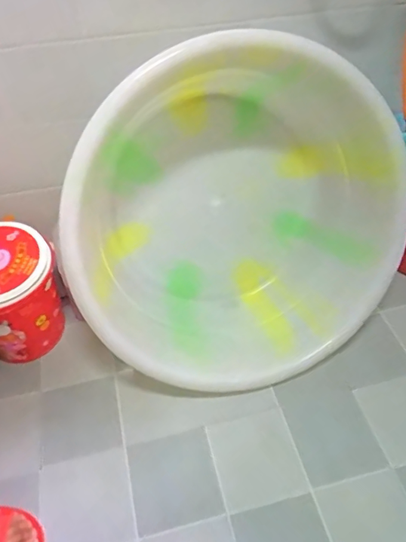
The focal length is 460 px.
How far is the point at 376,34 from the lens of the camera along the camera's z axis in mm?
853

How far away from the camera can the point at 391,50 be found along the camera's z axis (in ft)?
2.786

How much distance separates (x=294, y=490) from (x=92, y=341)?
19.18 inches

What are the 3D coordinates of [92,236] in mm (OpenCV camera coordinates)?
(-211, -67, 863)

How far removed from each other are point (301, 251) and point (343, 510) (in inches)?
19.82

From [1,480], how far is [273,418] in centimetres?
50.6

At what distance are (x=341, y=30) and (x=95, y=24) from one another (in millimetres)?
476

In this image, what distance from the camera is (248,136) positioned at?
38.72 inches

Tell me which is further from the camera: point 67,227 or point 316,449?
point 316,449

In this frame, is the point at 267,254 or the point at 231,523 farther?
the point at 267,254

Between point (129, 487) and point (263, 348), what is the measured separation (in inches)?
14.58

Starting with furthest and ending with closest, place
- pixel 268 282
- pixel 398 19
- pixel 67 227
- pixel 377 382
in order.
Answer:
pixel 268 282 → pixel 377 382 → pixel 398 19 → pixel 67 227

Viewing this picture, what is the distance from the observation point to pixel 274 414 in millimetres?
892

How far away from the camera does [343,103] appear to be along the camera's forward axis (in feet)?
2.646

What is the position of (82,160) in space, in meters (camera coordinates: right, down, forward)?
(-0.201, -0.184, 0.740)

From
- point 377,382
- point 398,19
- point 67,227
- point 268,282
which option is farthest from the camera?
point 268,282

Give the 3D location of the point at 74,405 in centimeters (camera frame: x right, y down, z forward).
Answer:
(-25.2, 26.1, 91.2)

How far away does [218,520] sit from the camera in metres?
0.796

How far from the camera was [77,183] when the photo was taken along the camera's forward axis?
72.7 cm

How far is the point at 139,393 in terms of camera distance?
918mm

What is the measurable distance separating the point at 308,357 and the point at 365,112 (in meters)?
0.493

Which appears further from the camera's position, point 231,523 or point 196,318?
point 196,318

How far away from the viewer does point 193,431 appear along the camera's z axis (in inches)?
34.53
